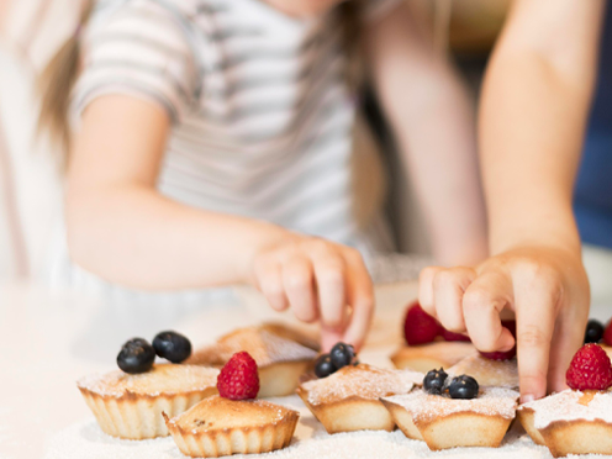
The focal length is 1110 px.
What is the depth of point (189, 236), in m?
0.74
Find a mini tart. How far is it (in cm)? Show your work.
Location: (144, 397)
Edge pixels: (89, 407), (215, 383)
Size in the image = √((215 − 89)² + (407 − 383)²) = 128 px
Physical size ≈ 6.5 cm
Distance from the camera = focal length × physical size / size in the image = 1110 × 6.5 / 128 = 56.4 cm
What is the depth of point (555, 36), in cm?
81.2
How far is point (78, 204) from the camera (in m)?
0.79
